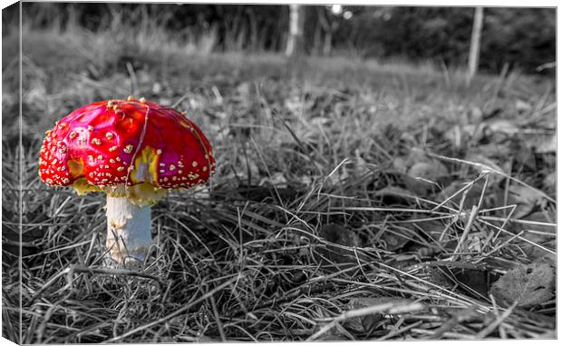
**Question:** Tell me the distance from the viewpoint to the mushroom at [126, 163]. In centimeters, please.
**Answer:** 41.9 cm

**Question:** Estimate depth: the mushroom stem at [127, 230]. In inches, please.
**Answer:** 18.8 in

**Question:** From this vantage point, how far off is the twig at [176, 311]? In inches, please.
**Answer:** 15.1 in

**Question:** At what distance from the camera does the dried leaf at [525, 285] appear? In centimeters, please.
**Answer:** 41.3 cm

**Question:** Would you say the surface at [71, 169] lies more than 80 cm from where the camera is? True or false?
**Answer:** false

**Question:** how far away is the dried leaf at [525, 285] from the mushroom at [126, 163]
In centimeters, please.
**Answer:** 22.7 cm

